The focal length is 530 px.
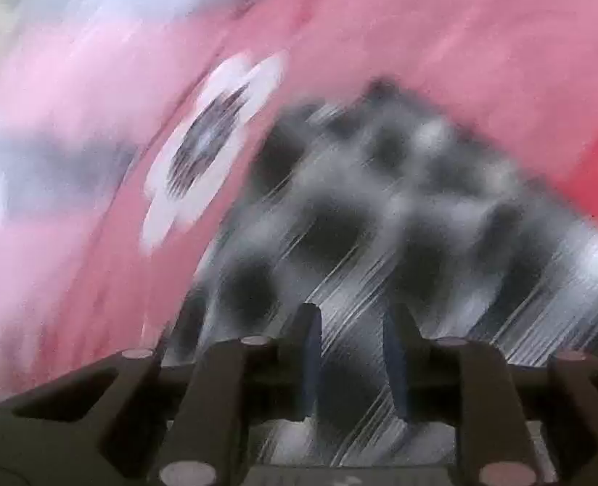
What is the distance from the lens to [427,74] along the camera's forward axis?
0.288m

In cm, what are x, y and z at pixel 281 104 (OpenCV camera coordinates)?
(-1.5, -11.8, 45.4)

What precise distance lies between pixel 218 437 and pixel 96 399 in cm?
2.6

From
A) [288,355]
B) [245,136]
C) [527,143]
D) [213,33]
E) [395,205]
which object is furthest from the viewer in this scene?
[213,33]

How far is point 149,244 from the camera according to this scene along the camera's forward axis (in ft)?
1.808

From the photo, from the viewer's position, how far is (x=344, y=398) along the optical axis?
0.214m

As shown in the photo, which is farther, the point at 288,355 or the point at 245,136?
the point at 245,136

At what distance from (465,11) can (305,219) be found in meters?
0.156

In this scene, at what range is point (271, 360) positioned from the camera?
0.316 ft

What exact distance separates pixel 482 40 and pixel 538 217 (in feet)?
0.415

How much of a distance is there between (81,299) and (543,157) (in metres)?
0.618

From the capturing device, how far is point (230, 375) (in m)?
0.085

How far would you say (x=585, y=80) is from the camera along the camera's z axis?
19.4 centimetres

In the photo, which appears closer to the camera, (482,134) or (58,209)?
(482,134)

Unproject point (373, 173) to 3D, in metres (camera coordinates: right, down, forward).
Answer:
(0.036, -0.034, 0.262)

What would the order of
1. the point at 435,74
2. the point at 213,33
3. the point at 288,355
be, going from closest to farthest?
the point at 288,355
the point at 435,74
the point at 213,33

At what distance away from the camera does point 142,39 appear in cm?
58.1

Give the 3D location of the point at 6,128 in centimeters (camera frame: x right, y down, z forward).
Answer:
(-38.6, -13.9, 62.9)

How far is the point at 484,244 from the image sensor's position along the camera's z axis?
0.648 feet

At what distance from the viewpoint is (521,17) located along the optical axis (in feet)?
0.801

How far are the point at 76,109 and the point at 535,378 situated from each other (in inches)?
25.50

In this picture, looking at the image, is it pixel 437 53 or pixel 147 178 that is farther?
pixel 147 178
